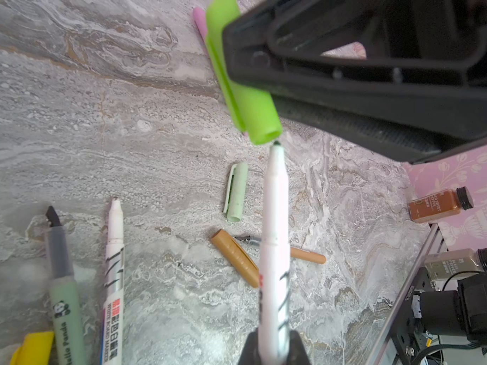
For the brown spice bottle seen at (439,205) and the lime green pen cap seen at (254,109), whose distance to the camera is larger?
The brown spice bottle is further away.
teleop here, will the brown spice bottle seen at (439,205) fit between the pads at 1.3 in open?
no
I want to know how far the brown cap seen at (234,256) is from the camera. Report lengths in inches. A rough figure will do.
8 in, roughly.
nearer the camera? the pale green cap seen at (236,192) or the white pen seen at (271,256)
The white pen, by the look of it.
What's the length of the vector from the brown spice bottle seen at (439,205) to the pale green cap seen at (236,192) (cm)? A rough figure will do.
Roughly 45 cm in a straight line.
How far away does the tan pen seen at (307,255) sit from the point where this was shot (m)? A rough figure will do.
Looks like 0.27 m.
